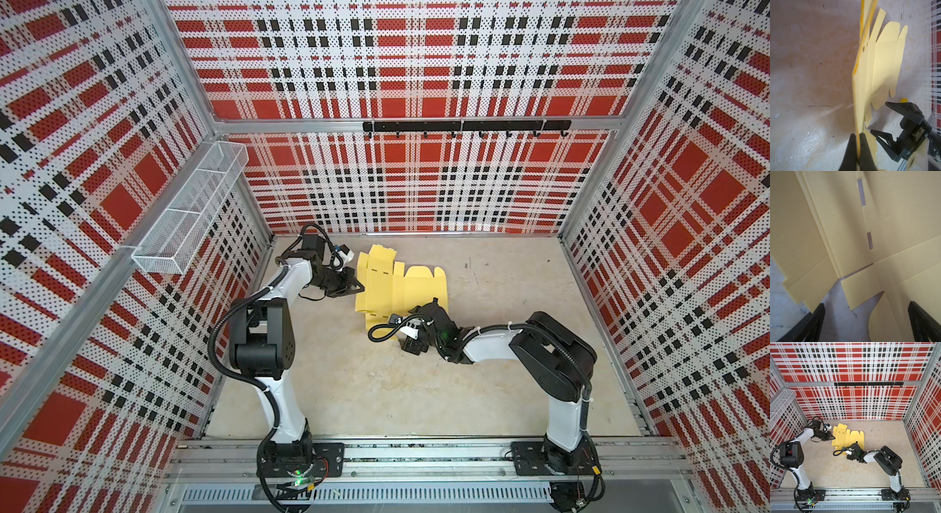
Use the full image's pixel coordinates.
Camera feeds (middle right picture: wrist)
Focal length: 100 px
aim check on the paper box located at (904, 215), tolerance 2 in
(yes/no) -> no
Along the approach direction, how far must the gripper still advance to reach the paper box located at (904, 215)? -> 5.9 cm
